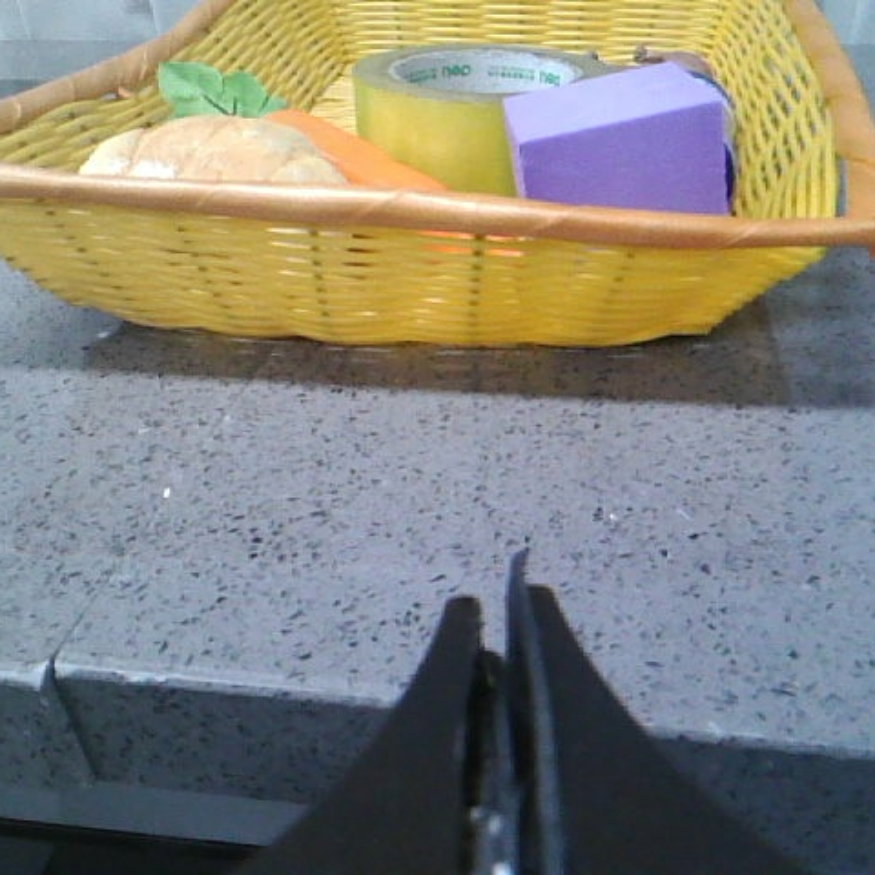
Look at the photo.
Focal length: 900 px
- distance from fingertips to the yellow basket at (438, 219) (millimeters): 146
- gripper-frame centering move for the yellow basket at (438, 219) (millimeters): left by 16, up by 37
